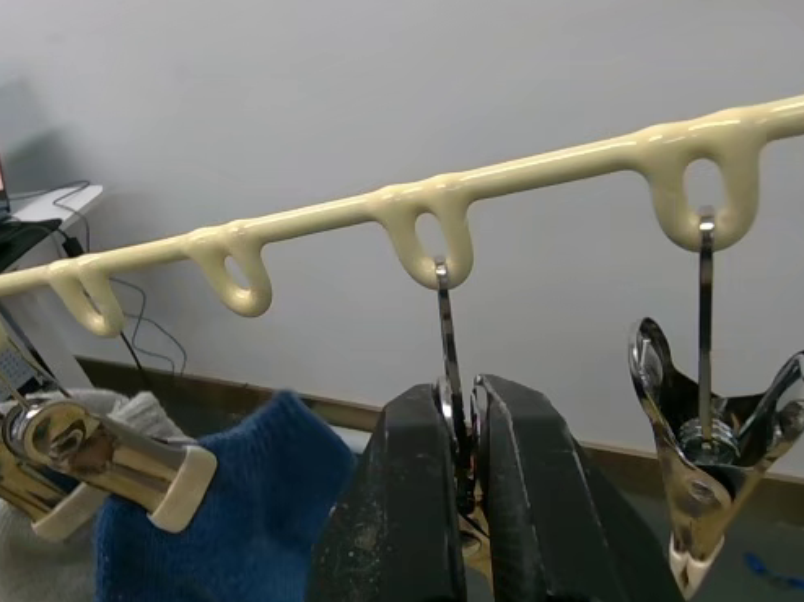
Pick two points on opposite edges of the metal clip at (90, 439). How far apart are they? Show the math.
Physical size: about 4.3 cm
Opposite edges: (30, 408), (200, 498)
Apparent size = sqrt((200 - 30)^2 + (498 - 408)^2) = 192 px
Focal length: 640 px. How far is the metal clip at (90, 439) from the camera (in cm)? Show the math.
Depth = focal length * physical size / apparent size = 640 * 4.3 / 192 = 14.3 cm
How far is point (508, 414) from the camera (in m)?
0.084
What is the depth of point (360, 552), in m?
0.064
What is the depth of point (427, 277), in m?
0.118
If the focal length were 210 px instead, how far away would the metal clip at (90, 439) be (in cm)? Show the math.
Depth = focal length * physical size / apparent size = 210 * 4.3 / 192 = 4.7 cm
